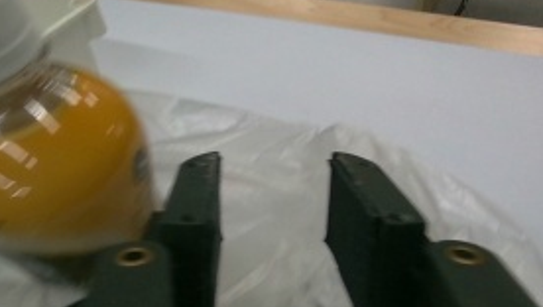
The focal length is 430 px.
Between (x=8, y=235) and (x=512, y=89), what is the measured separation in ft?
1.02

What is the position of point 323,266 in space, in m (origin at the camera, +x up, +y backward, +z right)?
(-0.059, -0.223, 0.027)

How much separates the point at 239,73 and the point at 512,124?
0.647ft

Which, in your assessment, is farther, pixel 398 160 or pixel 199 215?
pixel 398 160

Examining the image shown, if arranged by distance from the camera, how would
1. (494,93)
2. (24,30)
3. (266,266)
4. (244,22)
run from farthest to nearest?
1. (244,22)
2. (494,93)
3. (266,266)
4. (24,30)

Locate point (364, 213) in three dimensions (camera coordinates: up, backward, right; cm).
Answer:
(-1.1, -7.8, 1.7)

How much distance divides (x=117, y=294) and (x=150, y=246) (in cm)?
1.2

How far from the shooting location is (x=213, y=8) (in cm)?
47.2

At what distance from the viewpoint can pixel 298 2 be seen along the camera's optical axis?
463 mm

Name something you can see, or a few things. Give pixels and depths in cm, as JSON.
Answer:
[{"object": "orange bottle", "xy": [32, 154], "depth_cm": 10.1}]

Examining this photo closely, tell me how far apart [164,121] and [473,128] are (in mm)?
210

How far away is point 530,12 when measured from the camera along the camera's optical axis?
1579 mm

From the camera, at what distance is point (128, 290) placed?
0.06 metres

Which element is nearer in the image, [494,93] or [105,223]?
[105,223]

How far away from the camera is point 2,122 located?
98mm

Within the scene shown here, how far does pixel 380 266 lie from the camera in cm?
7.5

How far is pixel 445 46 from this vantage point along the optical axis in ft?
1.13

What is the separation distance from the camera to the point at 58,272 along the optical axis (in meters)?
0.12
